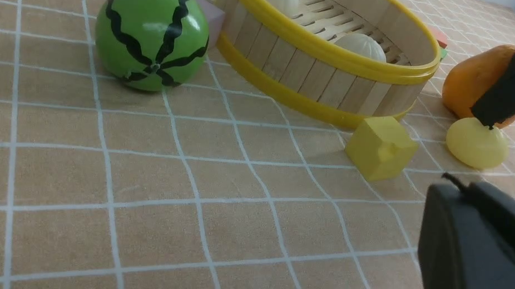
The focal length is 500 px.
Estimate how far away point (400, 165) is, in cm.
38.9
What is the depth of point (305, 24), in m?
0.512
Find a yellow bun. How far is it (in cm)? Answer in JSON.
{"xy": [476, 145], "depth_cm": 44.5}
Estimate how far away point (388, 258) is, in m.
0.322
